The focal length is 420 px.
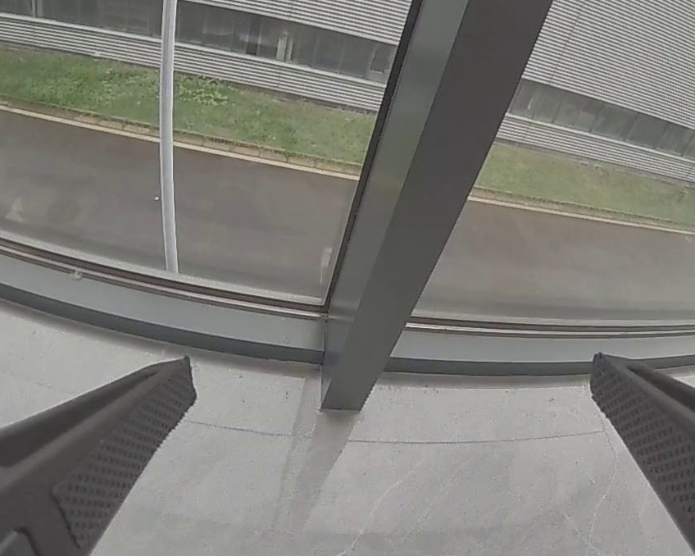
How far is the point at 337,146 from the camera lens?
539 mm

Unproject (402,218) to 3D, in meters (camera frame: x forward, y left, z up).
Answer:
(0.407, -0.053, 0.055)

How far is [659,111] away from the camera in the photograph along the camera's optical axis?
0.478 meters

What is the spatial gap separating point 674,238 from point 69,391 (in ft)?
3.472

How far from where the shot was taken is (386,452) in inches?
26.72

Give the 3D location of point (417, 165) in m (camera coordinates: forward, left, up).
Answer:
(0.362, -0.061, 0.096)

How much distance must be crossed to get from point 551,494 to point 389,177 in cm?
60.2

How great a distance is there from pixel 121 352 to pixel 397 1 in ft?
2.169

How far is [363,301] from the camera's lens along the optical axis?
498 mm

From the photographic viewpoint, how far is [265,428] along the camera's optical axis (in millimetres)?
663

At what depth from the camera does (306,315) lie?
0.759 meters

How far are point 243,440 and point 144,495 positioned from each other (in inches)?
6.31

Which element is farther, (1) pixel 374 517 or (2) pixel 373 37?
(1) pixel 374 517

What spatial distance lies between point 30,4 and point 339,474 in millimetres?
757

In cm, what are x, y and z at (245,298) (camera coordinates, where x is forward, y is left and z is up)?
(74.8, 17.5, -3.8)

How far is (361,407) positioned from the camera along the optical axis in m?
0.703

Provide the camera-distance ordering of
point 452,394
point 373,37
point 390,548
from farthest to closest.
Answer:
1. point 452,394
2. point 390,548
3. point 373,37

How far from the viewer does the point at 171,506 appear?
55.8cm

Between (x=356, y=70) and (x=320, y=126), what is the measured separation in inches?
3.55

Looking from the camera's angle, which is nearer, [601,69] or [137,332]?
[601,69]

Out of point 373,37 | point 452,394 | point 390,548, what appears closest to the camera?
point 373,37

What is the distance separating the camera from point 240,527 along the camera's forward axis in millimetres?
564
